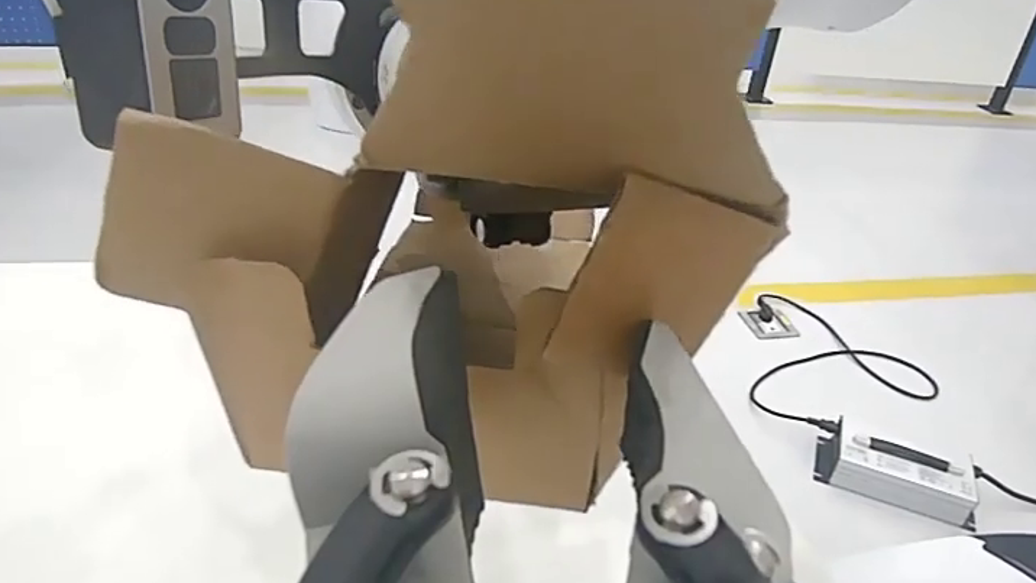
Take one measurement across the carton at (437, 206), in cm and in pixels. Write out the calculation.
True size ≈ 11.2 cm
Edge pixels: (112, 164), (769, 249)
Apparent size = √((769 - 112)² + (249 - 164)²) = 662 px
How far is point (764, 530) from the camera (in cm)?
8.5
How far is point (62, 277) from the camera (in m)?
0.521
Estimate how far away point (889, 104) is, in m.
3.496
